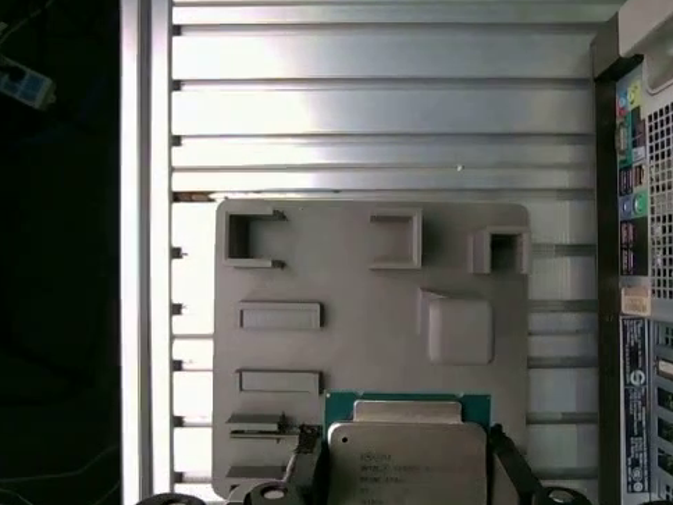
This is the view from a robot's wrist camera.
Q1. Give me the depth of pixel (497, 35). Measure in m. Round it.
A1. 0.39 metres

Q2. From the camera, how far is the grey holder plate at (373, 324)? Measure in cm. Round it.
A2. 38 centimetres

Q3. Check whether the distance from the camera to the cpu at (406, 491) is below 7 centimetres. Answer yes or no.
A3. no

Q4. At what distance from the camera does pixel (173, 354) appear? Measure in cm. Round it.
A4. 40 centimetres

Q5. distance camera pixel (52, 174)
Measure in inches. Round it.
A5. 50 inches

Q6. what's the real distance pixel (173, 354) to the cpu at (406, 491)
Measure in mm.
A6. 290 millimetres

